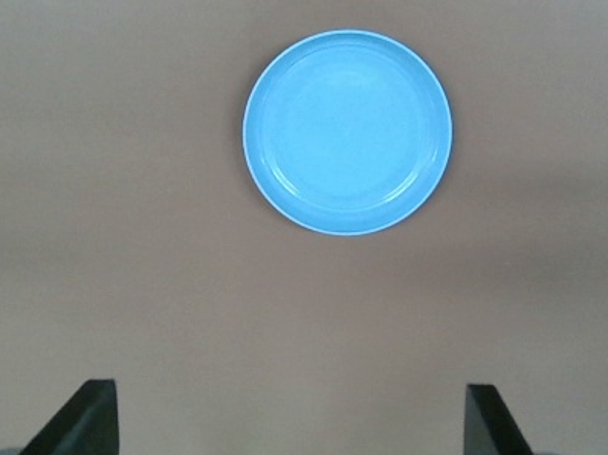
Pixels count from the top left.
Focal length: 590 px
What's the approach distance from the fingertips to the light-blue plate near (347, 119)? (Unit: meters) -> 0.426 meters
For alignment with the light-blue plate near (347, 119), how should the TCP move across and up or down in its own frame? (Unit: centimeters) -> right 2.7 centimeters, up 6.9 centimeters
